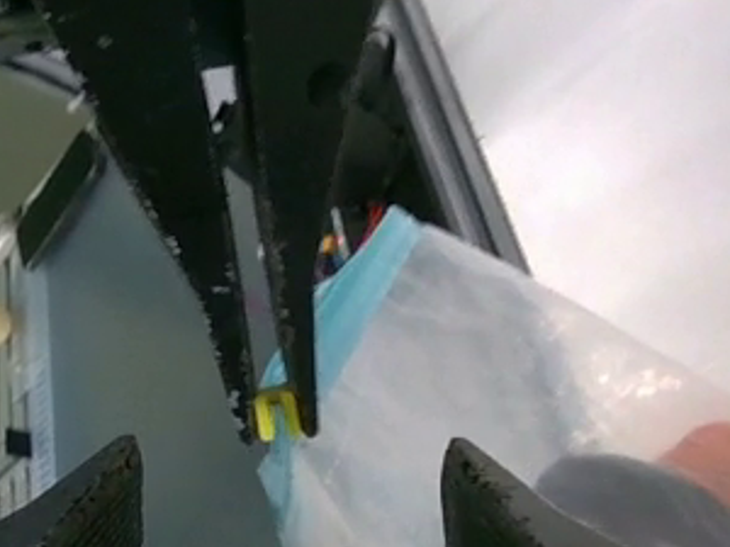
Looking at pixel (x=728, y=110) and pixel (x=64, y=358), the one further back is pixel (x=64, y=358).
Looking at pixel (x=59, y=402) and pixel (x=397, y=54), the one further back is pixel (x=59, y=402).
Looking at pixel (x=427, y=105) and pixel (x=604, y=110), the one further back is pixel (x=427, y=105).
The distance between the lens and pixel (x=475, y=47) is 24.1 in.
